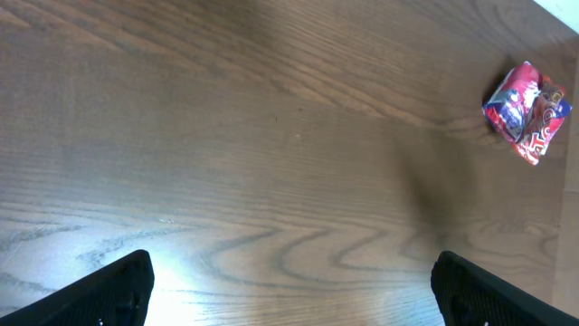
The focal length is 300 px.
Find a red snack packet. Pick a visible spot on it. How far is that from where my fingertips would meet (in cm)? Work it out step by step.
Where the fingertips would meet: at (289, 267), depth ≈ 9.5 cm
Red snack packet: at (526, 110), depth ≈ 55.0 cm
Ahead = object depth - fingertip depth = 55.0 - 9.5 = 45.5 cm
Right of the fingertips ≈ 44.3 cm
Down from the fingertips ≈ -13.5 cm
Straight-line distance = sqrt(ahead^2 + right^2 + down^2) = sqrt(45.5^2 + 44.3^2 + (-13.5)^2) = 64.9 cm
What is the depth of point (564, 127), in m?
0.74
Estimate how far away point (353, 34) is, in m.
0.43
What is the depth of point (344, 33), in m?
0.42
